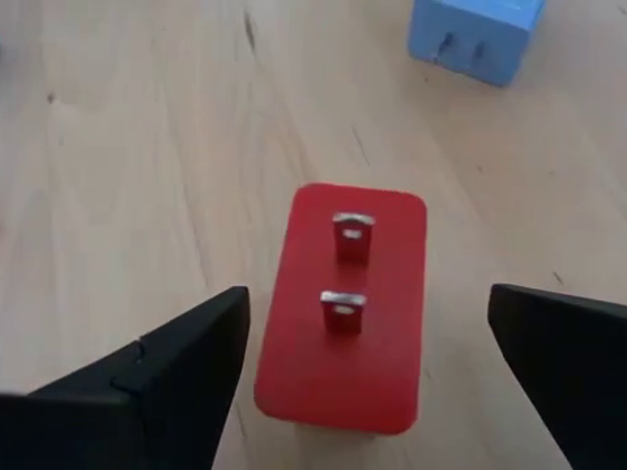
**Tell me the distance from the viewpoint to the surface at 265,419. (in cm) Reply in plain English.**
12.0 cm.

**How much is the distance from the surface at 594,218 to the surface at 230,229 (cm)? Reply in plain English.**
Around 12.6 cm, point to point.

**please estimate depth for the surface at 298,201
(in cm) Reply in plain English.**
Depth: 8.8 cm.

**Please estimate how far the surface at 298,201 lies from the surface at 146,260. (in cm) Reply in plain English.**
The distance is about 8.0 cm.

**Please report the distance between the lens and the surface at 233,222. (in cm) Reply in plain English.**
Maybe 15.0 cm.

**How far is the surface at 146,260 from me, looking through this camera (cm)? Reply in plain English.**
It's roughly 14.6 cm from the lens.

